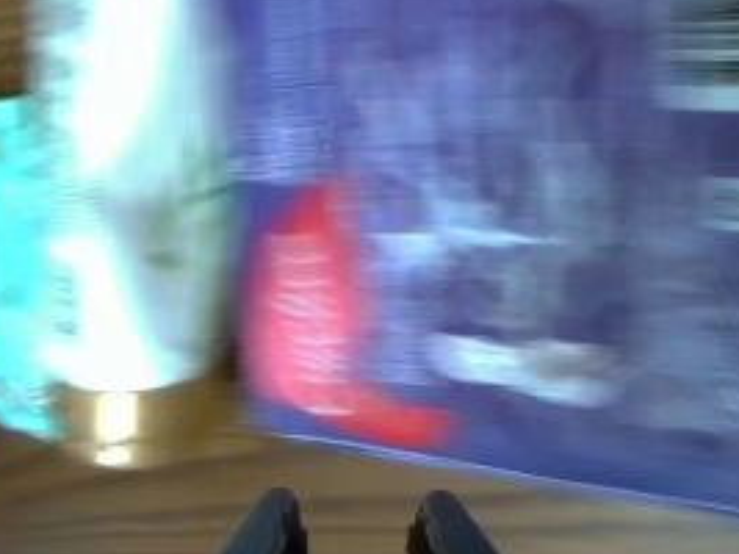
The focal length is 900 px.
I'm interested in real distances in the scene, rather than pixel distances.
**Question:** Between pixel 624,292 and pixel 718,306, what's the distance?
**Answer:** Approximately 0.6 in

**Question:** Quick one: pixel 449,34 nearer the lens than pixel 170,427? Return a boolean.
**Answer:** True

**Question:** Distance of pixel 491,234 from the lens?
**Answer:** Approximately 6.0 in

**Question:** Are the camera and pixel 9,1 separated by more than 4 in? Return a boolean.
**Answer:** True

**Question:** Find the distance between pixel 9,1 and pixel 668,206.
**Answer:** Approximately 8.4 in

